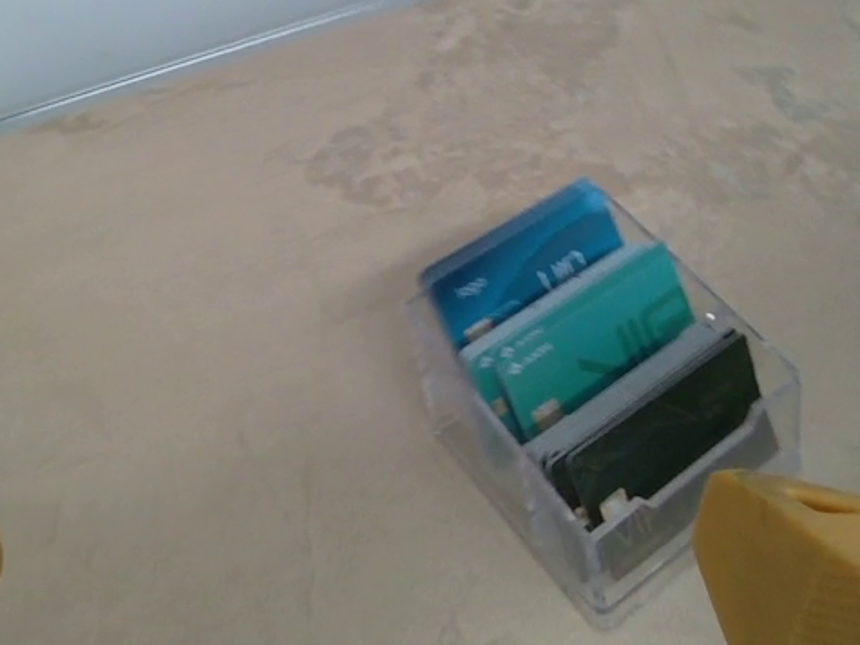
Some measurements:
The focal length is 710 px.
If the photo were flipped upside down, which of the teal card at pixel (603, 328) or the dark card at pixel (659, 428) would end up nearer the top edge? The dark card
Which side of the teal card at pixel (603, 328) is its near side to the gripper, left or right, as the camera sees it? Left
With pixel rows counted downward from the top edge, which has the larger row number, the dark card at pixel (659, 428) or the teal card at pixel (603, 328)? The dark card
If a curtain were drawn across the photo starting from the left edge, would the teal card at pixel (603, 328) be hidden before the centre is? No
